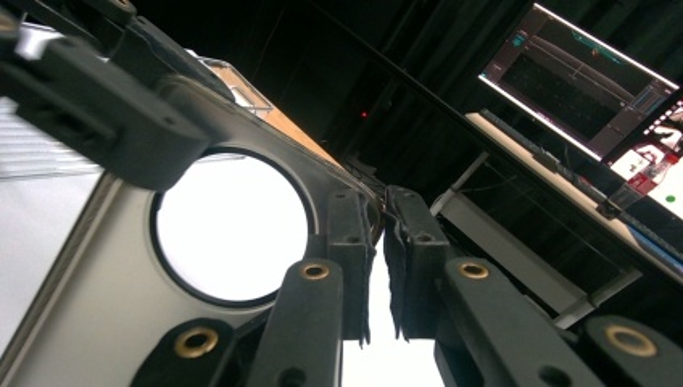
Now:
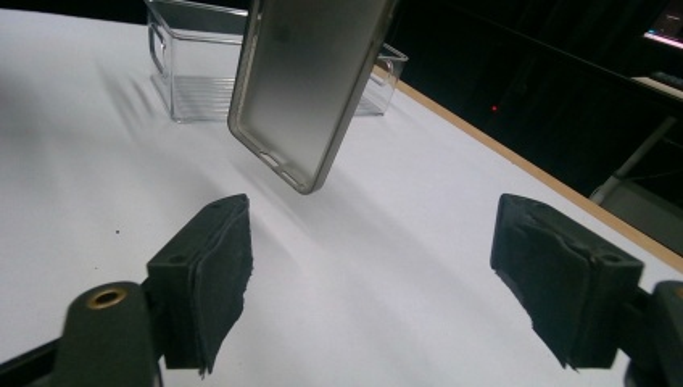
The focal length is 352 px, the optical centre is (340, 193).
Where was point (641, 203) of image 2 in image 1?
[467, 212]
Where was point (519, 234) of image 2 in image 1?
on the gripper
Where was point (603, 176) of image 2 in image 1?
[442, 188]
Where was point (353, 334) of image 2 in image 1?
out of view
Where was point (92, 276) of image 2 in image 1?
out of view
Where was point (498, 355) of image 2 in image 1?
out of view
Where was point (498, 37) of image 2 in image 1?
[369, 59]
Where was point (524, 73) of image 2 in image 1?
[389, 92]
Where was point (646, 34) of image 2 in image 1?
[480, 76]
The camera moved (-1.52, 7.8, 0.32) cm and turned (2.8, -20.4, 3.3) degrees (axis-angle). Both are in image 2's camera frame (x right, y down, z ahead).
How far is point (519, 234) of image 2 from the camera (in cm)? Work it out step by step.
Same point in image 1: it moves with the camera, so can't triangulate
Depth by eye: about 8.3 cm
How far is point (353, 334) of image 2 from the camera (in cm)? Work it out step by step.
Same point in image 1: out of view, so can't triangulate
Depth by eye: about 18.7 cm
